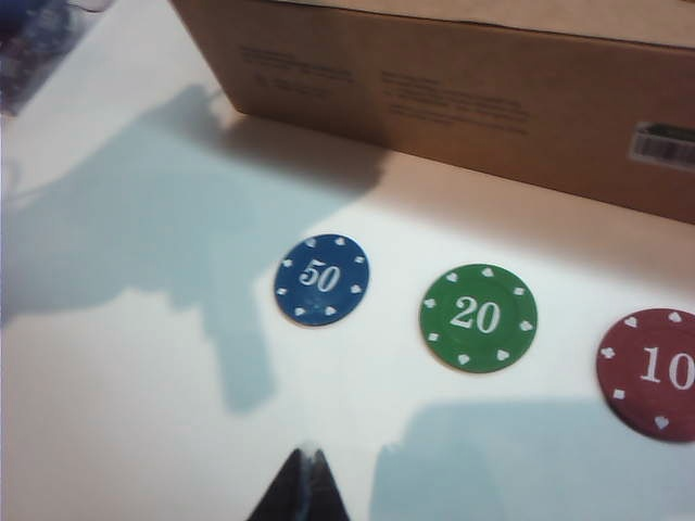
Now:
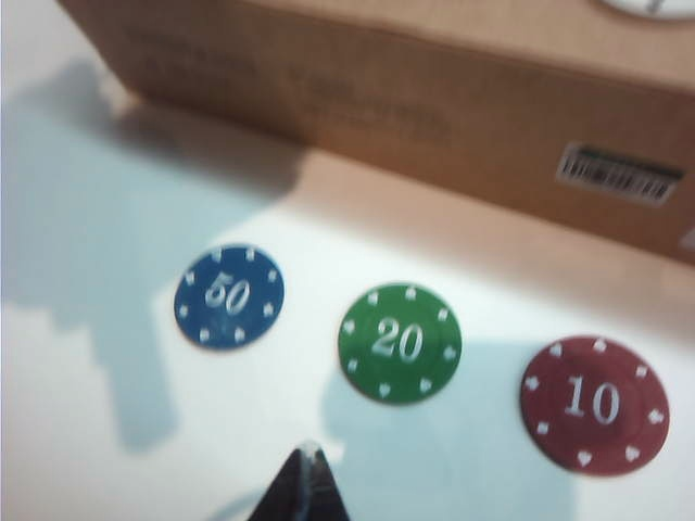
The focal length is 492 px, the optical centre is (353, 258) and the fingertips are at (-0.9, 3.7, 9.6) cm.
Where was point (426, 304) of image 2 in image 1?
[503, 283]
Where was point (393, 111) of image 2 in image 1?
[474, 105]
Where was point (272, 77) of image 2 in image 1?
[364, 83]
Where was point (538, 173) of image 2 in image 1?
[610, 155]
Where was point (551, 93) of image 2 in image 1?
[621, 73]
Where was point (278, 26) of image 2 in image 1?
[376, 31]
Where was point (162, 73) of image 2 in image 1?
[269, 87]
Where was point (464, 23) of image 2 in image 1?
[543, 14]
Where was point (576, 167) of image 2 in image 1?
[647, 146]
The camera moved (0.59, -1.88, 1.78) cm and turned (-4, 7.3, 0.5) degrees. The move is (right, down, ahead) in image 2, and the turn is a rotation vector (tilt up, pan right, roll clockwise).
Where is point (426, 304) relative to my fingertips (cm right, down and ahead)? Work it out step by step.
In image 1: (503, 283)
Lens distortion: small
Corrected for the turn = (503, 283) rotated by (4, -7.3, -0.5) degrees = (437, 247)
Disparity in y = 247 − 304 = -57 px
Pixels from centre = 247 − 258 = -11 px
Depth = (focal length × move down − pixels from centre × move ahead) / disparity = (492 × (-1.88) − (-11) × 1.78) / (-57) = (-924.96 − (-19.58)) / (-57) = -905.38 / (-57) = 15.9 cm
Right of the camera = (x − centre x) × depth / focal length = (426 − 353) × 15.9 / 492 = 2.4 cm
Down from the camera = (y − centre y) × depth / focal length = (304 − 258) × 15.9 / 492 = 1.5 cm
From the fingertips = (right, down, depth) − fingertips = (2.4, 1.5, 15.9) − (-0.9, 3.7, 9.6) = (3.3, -2.2, 6.3) cm
Between the fingers? no
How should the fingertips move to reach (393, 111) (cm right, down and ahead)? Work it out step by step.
In image 1: (474, 105)
Lens distortion: small
Corrected for the turn = (474, 105) rotated by (4, -7.3, -0.5) degrees = (410, 70)
Disparity in y = 70 − 111 = -41 px
Pixels from centre = 70 − 258 = -188 px
Depth = (focal length × move down − pixels from centre × move ahead) / disparity = (492 × (-1.88) − (-188) × 1.78) / (-41) = (-924.96 − (-334.64)) / (-41) = -590.32 / (-41) = 14.4 cm
Right of the camera = (x − centre x) × depth / focal length = (393 − 353) × 14.4 / 492 = 1.2 cm
Down from the camera = (y − centre y) × depth / focal length = (111 − 258) × 14.4 / 492 = -4.3 cm
From the fingertips = (right, down, depth) − fingertips = (1.2, -4.3, 14.4) − (-0.9, 3.7, 9.6) = (2.1, -8.0, 4.8) cm
Between the fingers? no
